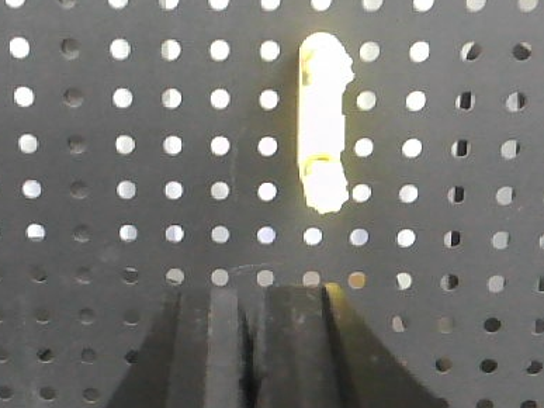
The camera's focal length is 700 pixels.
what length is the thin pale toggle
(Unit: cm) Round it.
6 centimetres
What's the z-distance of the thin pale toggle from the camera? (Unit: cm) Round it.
21 centimetres
